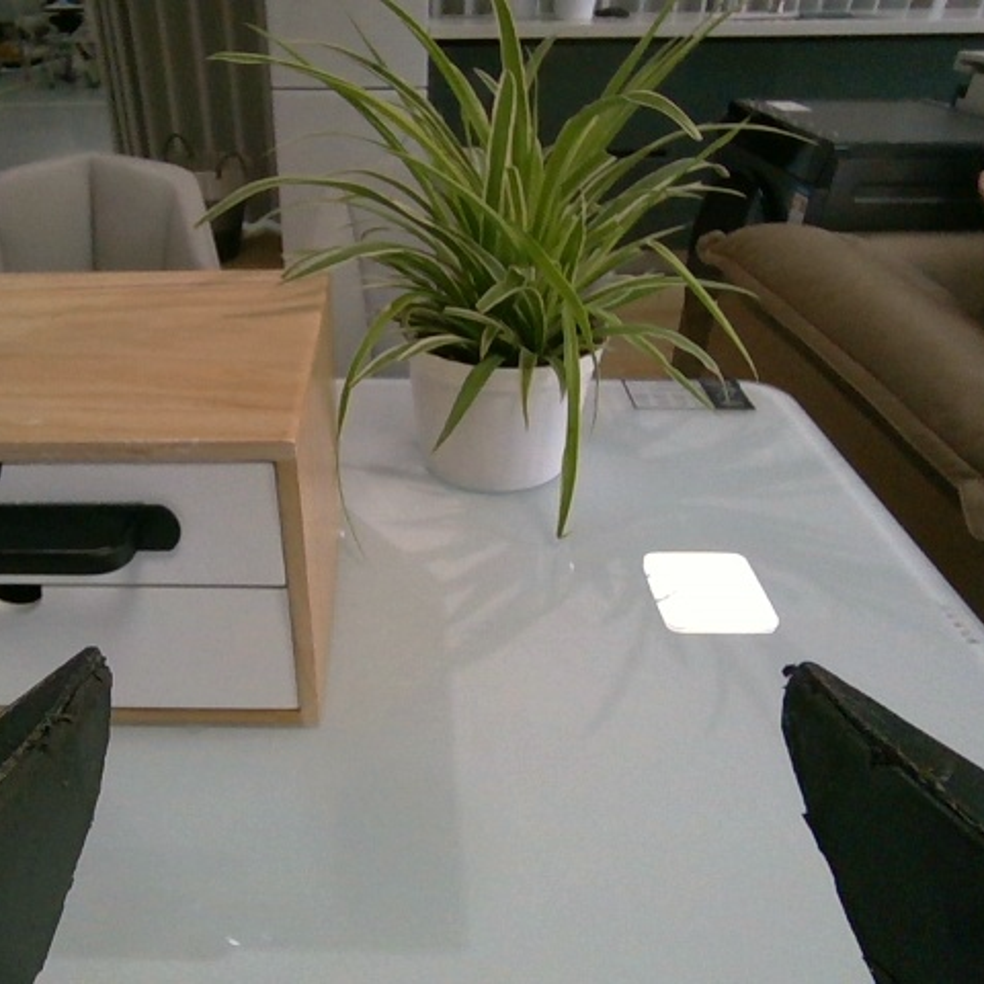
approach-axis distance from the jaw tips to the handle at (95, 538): 27 centimetres.
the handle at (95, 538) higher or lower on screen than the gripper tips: Higher.
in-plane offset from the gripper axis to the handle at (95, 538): Left by 15 centimetres / down by 15 centimetres.
